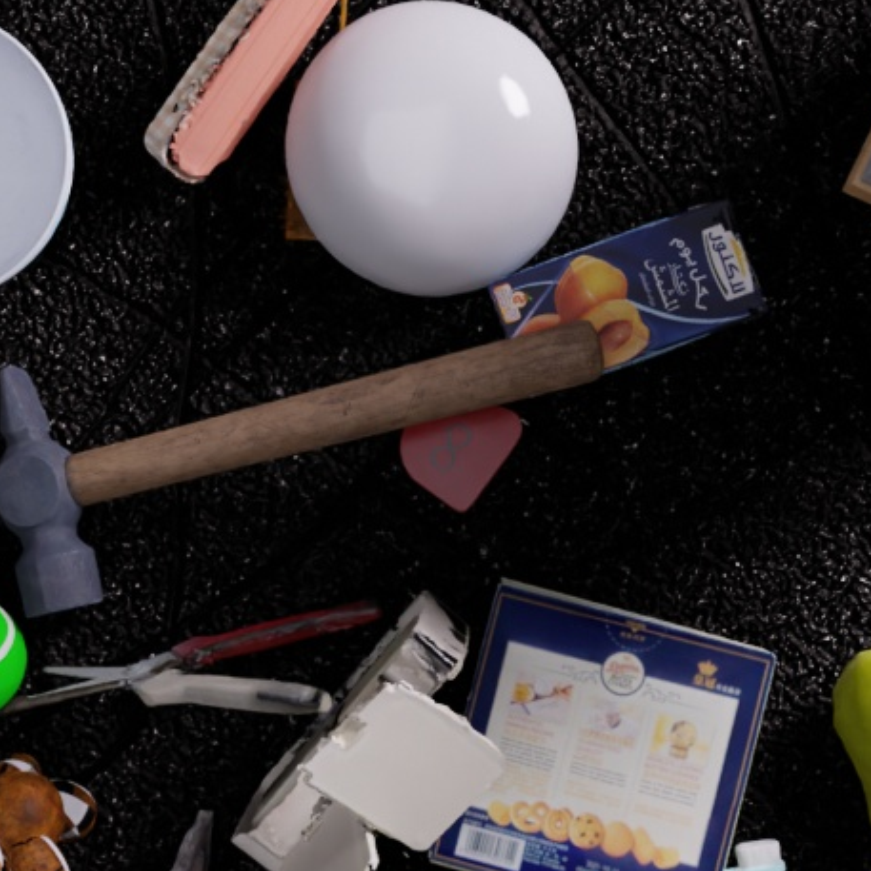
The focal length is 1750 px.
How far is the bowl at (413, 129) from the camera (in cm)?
87.1
